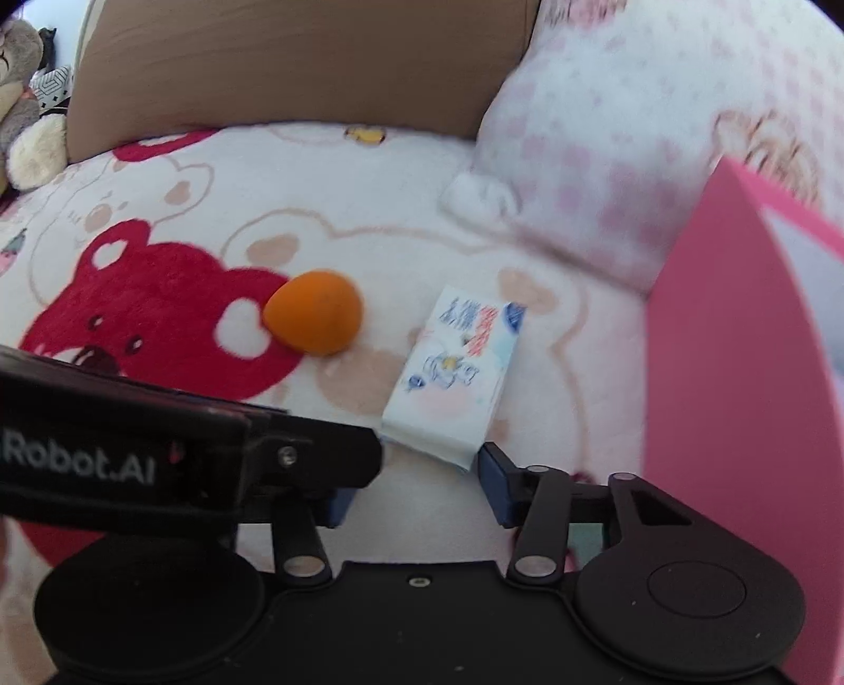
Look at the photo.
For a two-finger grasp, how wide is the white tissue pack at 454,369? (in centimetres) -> Approximately 4cm
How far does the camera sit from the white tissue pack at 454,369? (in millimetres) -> Approximately 166mm
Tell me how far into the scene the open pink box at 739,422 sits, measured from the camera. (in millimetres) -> Approximately 90mm
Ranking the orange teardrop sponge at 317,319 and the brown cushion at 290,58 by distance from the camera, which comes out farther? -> The brown cushion
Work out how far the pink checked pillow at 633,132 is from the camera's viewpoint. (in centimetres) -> Approximately 17cm
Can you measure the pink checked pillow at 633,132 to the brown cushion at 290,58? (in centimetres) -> Approximately 28cm
